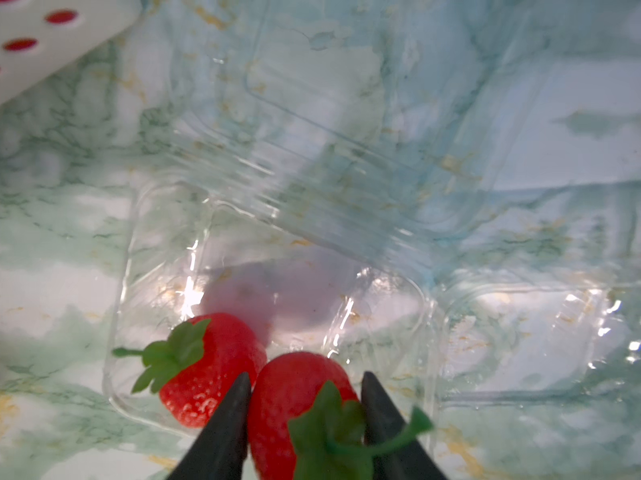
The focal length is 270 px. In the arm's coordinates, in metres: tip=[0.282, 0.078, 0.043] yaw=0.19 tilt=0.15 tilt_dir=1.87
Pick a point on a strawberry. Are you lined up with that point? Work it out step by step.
Strawberry: at (289, 399)
Where the gripper would land: (296, 388)
Error right in the picture ~ -0.002 m
Error up in the picture ~ 0.013 m (as if seen from straight overhead; perspective puts the point's pixel below the landing spot)
Picture right, in the arm's axes = (cos(yaw), sin(yaw)) = (cos(0.19), sin(0.19)) = (0.982, 0.189)
Picture up, in the arm's axes = (-sin(yaw), cos(yaw)) = (-0.189, 0.982)
Move = error right * picture right + error up * picture up = -0.002 * (0.982, 0.189) + 0.013 * (-0.189, 0.982) = (-0.004, 0.012) m
New position = tip + move = (0.282, 0.078) + (-0.004, 0.012) = (0.278, 0.090) m
Distance to move = sqrt((-0.004)**2 + 0.012**2) = 0.013 m
Lined up (within 0.02 m)? 0.013 < 0.02, so yes
